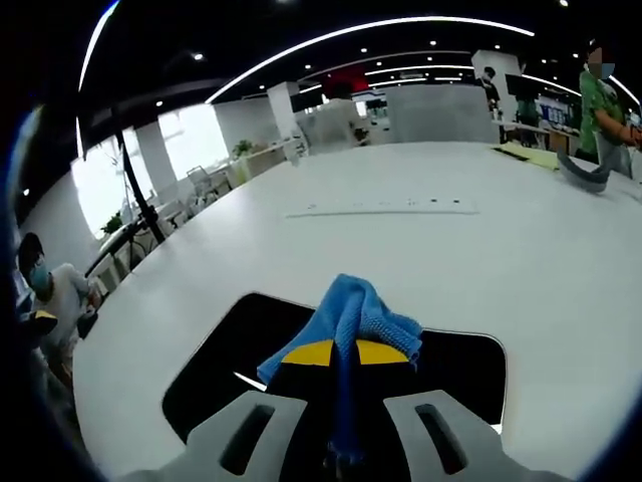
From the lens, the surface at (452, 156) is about 46.6 cm away.
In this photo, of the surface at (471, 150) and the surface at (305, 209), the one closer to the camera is the surface at (305, 209).
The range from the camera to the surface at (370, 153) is 66.1 cm.
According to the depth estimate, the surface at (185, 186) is 364.0 cm from the camera.
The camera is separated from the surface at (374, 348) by 9.1 cm.
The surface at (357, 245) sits 23.2 cm from the camera.
